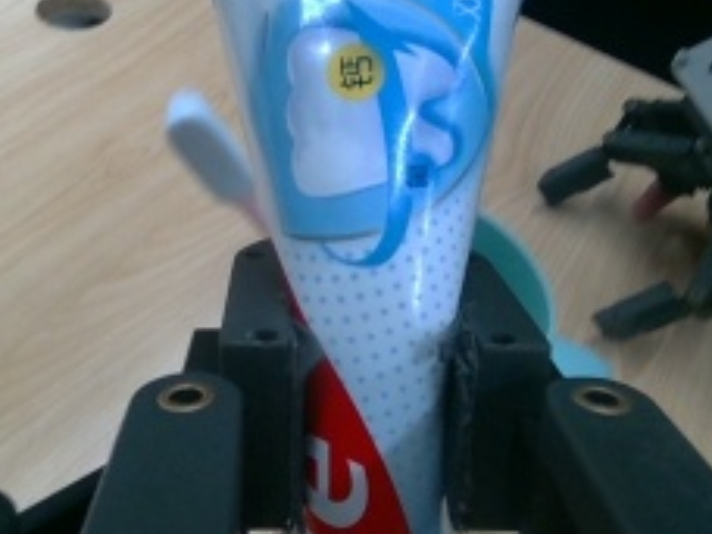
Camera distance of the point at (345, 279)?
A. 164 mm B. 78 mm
B. 78 mm
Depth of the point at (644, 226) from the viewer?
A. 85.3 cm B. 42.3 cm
B. 42.3 cm
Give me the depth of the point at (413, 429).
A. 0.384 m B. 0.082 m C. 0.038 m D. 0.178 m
B. 0.082 m
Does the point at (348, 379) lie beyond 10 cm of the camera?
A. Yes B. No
B. No
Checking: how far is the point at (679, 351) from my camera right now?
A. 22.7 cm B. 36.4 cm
B. 36.4 cm
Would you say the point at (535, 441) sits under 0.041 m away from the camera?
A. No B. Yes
A. No
